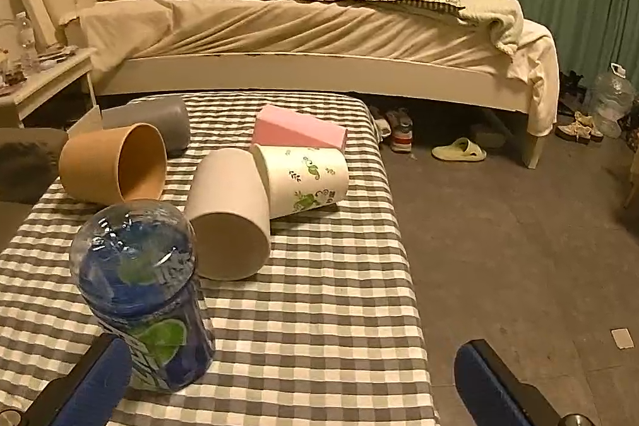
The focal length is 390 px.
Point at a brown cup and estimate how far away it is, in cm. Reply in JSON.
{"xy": [107, 168], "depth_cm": 31.7}
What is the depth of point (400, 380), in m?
0.238
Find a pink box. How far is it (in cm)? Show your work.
Pixel: (279, 127)
Edge pixels: (255, 122), (345, 138)
Size in pixels = √((345 - 255)² + (138 - 122)²) = 91 px
True size ≈ 9.7 cm
Depth = focal length × true size / size in pixels = 390 × 9.7 / 91 = 41.6 cm
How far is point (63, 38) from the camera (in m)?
1.248
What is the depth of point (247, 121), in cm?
52.6
